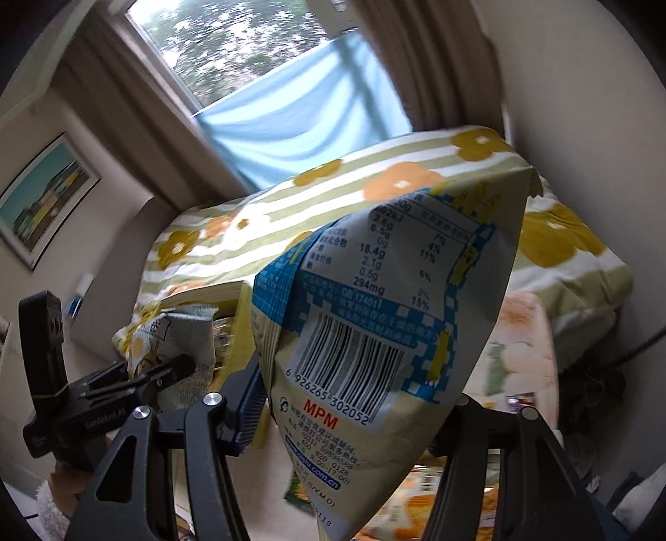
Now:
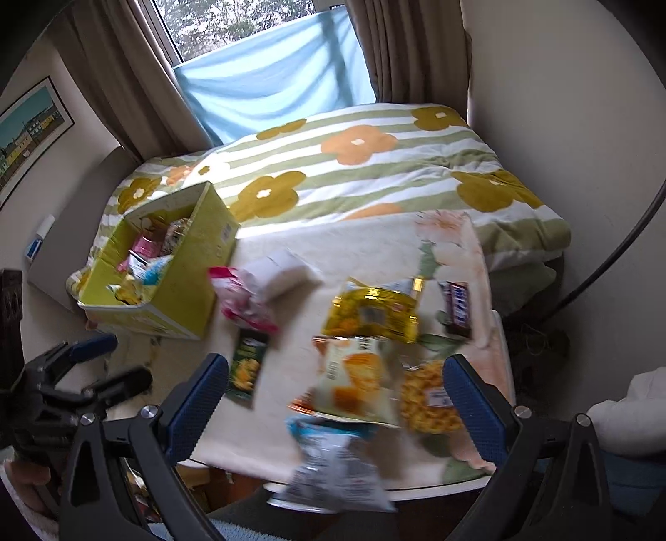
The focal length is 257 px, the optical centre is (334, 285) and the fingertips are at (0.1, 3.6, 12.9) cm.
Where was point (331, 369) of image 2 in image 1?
[394, 513]
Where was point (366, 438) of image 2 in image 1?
out of view
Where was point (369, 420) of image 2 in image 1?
out of view
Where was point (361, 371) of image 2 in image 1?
[421, 513]
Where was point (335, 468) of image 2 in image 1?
out of view
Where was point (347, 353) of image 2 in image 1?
[409, 496]
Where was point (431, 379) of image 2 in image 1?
[487, 504]
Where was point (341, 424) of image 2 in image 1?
out of view
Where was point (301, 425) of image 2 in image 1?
out of view
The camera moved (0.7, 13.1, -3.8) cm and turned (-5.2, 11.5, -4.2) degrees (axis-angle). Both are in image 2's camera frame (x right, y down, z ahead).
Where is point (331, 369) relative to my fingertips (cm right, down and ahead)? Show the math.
In image 1: (394, 513)
Lens distortion: too large to triangulate
Depth by eye ≈ 23.7 cm
Right of the camera ≈ -0.2 cm
Down from the camera ≈ 8.0 cm
Offset = (right, down, depth) - fingertips = (-0.2, 8.0, 23.7) - (0.1, 3.6, 12.9) = (-0.3, 4.4, 10.8) cm
Is that point where the fingertips would close? no
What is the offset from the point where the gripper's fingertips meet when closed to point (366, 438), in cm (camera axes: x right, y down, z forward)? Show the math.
In image 1: out of view, so can't triangulate
Depth by eye ≈ 20.7 cm
Right of the camera ≈ 3.0 cm
Down from the camera ≈ 14.2 cm
Offset = (right, down, depth) - fingertips = (3.0, 14.2, 20.7) - (0.1, 3.6, 12.9) = (2.9, 10.6, 7.8) cm
Is that point where the fingertips would close? no
